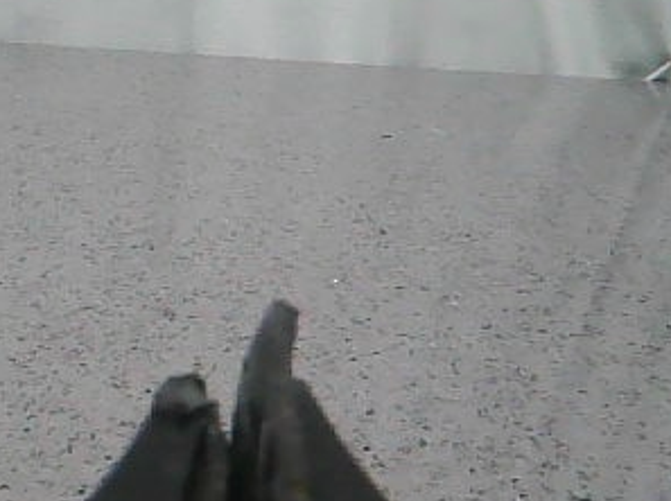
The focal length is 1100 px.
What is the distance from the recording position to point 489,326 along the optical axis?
0.398m

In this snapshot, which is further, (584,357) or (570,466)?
(584,357)

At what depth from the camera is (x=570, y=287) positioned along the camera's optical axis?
438mm

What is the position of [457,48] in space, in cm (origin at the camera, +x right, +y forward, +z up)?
(8.7, 79.4, 14.4)

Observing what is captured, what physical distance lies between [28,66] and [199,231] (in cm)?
30.6

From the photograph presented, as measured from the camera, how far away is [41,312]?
374 millimetres

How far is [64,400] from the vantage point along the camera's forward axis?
322 millimetres

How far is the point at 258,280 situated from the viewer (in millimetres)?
418

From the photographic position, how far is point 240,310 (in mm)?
391

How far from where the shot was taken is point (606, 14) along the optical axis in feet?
2.596

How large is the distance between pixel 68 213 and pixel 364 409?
0.189 metres

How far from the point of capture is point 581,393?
0.359 meters

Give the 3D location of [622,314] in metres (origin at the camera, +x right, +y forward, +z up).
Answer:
(0.105, 0.419, -0.023)

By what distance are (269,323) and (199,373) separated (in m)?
0.197

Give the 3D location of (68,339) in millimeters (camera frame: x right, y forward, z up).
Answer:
(-87, 359, -29)

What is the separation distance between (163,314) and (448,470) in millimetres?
122

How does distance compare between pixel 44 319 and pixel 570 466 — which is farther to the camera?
pixel 44 319

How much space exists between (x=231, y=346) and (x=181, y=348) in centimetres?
1.7

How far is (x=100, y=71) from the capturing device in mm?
709

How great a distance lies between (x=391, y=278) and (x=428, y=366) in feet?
0.238
